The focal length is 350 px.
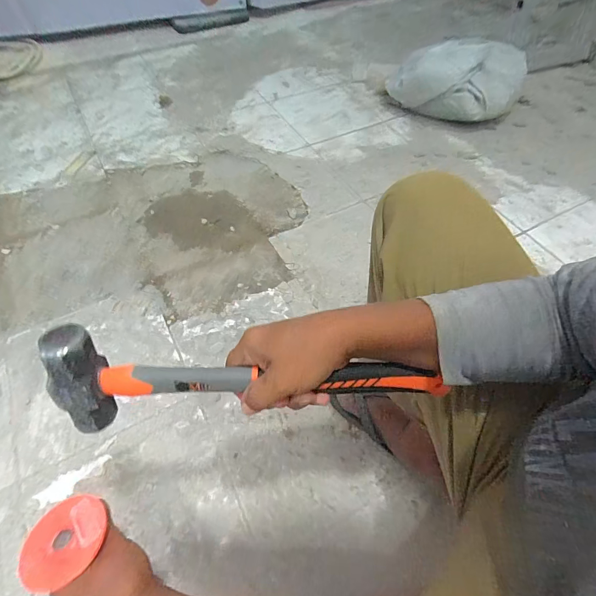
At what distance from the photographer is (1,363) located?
0.686m

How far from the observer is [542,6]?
153.2cm

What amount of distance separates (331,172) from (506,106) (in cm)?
72.4

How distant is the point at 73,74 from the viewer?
1.290 meters

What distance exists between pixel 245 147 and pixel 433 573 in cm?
112.3

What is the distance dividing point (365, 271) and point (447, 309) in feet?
1.721

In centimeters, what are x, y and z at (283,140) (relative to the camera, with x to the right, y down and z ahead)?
(-4.6, -50.2, 112.8)

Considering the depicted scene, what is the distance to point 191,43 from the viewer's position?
1.417 meters

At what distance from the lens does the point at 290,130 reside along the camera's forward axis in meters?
1.177

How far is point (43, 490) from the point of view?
1.868 feet

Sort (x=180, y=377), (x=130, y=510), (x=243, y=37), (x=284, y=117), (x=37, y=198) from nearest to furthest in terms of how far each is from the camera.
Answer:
(x=180, y=377), (x=130, y=510), (x=37, y=198), (x=284, y=117), (x=243, y=37)

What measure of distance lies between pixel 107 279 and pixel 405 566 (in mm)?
794

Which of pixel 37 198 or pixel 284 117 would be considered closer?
pixel 37 198

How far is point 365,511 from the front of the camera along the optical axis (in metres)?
0.565

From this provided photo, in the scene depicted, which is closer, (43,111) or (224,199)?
(224,199)

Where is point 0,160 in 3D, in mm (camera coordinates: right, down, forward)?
(-865, -400, 1028)

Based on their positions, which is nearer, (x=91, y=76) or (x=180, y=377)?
(x=180, y=377)

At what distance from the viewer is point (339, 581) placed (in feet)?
1.658

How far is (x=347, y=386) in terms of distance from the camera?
327 mm

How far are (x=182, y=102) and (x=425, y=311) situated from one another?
126.8 centimetres

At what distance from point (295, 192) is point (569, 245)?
2.452 ft

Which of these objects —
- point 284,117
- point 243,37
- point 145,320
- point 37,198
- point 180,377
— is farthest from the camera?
point 243,37

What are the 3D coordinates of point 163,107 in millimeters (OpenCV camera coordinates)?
(-463, -654, 1214)
